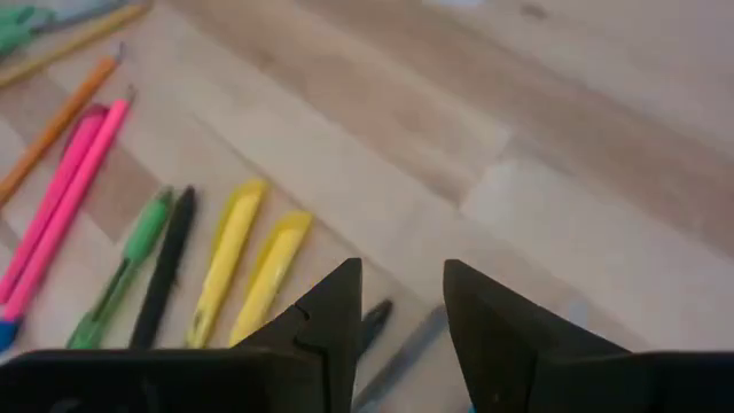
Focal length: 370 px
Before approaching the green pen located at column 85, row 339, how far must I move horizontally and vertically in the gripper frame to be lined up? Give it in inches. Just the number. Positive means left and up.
(6.7, -3.3)
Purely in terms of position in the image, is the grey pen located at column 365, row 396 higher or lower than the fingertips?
lower
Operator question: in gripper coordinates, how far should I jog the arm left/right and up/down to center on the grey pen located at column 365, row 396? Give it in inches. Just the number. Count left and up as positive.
(0.5, -3.1)
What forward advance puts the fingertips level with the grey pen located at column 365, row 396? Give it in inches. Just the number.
1.1
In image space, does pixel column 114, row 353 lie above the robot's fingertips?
no
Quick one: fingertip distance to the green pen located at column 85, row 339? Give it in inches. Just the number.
8.0
